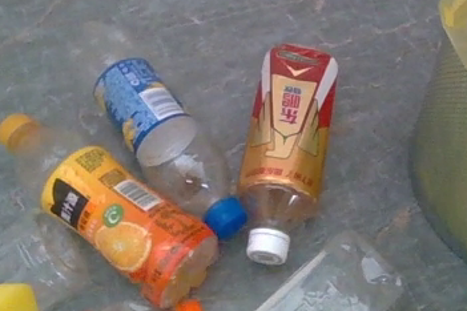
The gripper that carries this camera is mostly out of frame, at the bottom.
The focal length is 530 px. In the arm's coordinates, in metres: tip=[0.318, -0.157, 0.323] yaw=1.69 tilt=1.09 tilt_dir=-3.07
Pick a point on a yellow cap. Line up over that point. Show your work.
Yellow cap: pixel (13, 134)
Going straight down, the gripper lands: below the picture
Offset right in the picture: about -0.205 m
Offset up in the picture: about 0.202 m
Picture right, in the arm's axes = (cos(yaw), sin(yaw)) = (cos(1.69), sin(1.69)) = (-0.119, 0.993)
Picture up, in the arm's axes = (-sin(yaw), cos(yaw)) = (-0.993, -0.119)
Move = offset right * picture right + offset up * picture up = -0.205 * (-0.119, 0.993) + 0.202 * (-0.993, -0.119) = (-0.176, -0.228) m
Target = tip + move = (0.318, -0.157) + (-0.176, -0.228) = (0.142, -0.385) m
Distance to move = sqrt((-0.176)^2 + (-0.228)^2) = 0.288 m
Lined up before moving (within 0.02 m)? 0.288 >= 0.02, so no
